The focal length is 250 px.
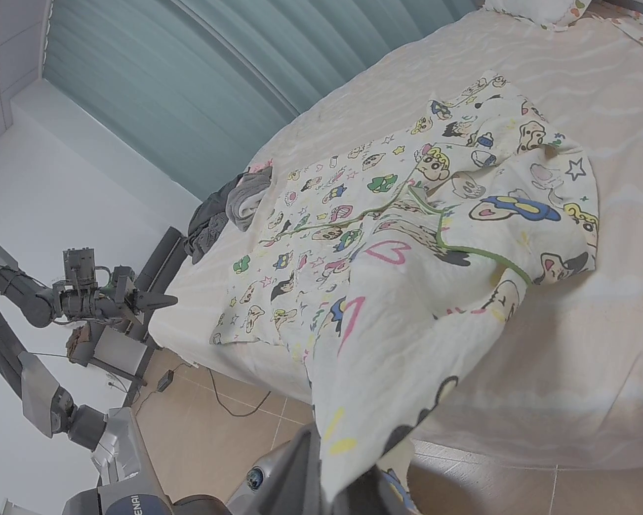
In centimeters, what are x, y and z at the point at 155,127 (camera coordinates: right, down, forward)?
(-150.6, -124.2, 199.8)

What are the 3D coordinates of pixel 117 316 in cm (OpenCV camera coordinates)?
(-36.3, 9.4, 36.8)

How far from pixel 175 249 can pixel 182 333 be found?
2.168 meters

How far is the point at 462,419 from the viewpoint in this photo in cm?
17.0

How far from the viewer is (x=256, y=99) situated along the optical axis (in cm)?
169.4

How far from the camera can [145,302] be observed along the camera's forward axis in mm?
406

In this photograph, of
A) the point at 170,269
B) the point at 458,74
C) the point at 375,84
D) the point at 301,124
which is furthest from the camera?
the point at 170,269

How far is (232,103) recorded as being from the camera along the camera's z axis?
1.746 metres

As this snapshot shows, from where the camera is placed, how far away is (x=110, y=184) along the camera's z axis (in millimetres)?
2104

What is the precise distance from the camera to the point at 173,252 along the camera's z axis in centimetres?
244.1

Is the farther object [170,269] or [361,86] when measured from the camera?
[170,269]

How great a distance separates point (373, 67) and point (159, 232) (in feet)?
8.084

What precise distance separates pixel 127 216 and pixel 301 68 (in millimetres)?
2129

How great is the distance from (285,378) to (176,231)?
268.2 cm

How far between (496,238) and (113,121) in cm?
317.2

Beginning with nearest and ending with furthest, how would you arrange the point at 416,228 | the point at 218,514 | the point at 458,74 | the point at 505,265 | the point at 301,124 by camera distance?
the point at 505,265 < the point at 416,228 < the point at 218,514 < the point at 458,74 < the point at 301,124

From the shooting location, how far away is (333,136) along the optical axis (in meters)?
0.730

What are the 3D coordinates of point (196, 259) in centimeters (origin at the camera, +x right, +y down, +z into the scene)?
(-51.3, -0.2, 99.0)

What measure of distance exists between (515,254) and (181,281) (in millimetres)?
1143

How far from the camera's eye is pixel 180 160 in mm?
2299

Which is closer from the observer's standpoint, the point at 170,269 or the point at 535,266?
the point at 535,266

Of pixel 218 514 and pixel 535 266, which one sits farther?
pixel 218 514

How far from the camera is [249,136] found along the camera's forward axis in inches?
77.08
